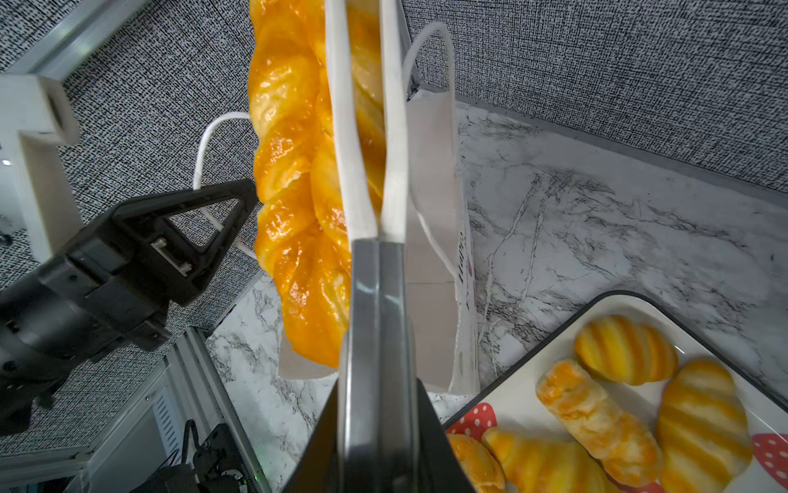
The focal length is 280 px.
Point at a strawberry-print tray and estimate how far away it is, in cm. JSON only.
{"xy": [507, 404], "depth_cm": 34.7}
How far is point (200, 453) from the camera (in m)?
0.45
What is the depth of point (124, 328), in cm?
14.6
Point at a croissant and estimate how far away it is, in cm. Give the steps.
Location: (625, 350)
Opposite edges: (615, 381), (636, 323)
Apparent span = √((636 - 615)² + (381 - 323)²) = 62 px
Real span ≈ 6.4 cm
Distance = focal length · real span / apparent span = 280 · 6.4 / 62 = 28.9 cm
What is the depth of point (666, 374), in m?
0.29
